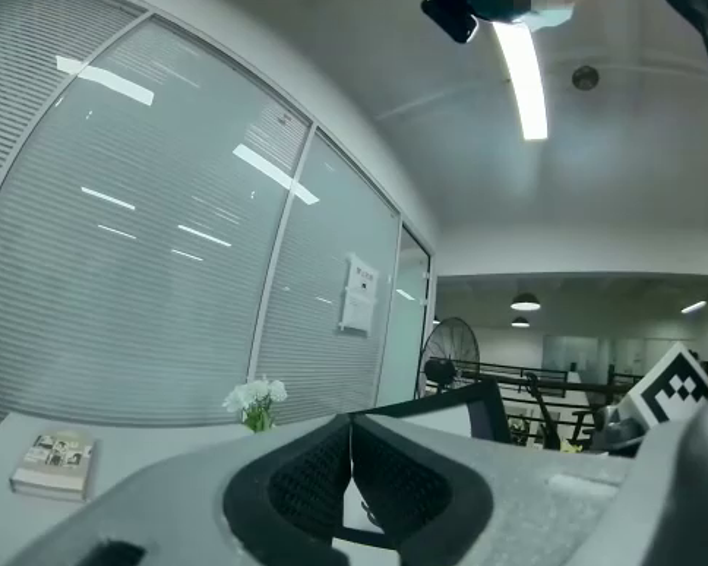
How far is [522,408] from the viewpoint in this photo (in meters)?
5.321

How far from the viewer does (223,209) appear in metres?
0.794

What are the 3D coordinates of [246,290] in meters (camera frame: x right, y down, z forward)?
(-0.446, 0.024, 0.861)

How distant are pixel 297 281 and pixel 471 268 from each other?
2.218m

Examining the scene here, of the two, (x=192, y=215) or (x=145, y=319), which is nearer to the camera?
(x=145, y=319)

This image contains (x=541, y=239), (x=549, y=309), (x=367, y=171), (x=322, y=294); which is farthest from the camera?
(x=549, y=309)

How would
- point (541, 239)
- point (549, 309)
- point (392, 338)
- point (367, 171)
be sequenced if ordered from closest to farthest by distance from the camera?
point (367, 171), point (392, 338), point (541, 239), point (549, 309)

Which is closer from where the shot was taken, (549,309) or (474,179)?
(474,179)

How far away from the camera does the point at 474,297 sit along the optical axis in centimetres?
617.1

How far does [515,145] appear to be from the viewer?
67.38 inches

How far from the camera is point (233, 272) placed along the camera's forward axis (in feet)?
2.699

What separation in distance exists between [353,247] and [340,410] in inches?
41.44

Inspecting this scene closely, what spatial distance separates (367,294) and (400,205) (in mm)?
982

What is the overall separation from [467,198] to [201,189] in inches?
109.18

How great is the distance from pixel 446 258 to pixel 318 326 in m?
2.151

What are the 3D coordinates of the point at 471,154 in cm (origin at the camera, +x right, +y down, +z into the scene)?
(119.9, -134.9, 199.4)

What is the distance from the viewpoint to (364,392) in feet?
4.790

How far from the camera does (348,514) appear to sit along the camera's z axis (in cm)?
36.2

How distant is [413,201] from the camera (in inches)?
88.23

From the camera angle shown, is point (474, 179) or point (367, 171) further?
point (474, 179)

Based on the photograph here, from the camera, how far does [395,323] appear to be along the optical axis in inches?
74.55

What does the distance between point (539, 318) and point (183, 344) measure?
777.0cm

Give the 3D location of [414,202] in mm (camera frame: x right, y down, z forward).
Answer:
(642, -864, 2275)
